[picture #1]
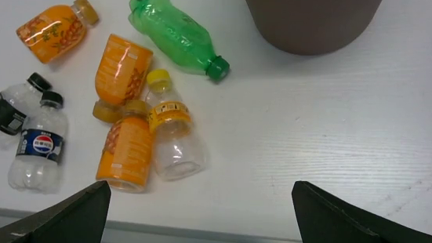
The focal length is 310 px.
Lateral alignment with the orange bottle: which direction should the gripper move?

left

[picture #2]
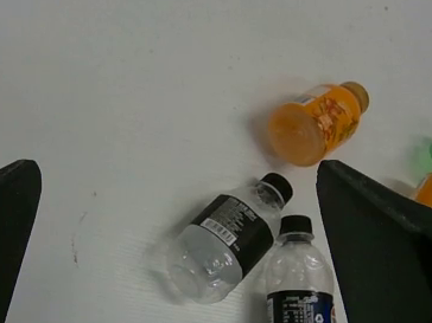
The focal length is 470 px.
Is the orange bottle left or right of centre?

right

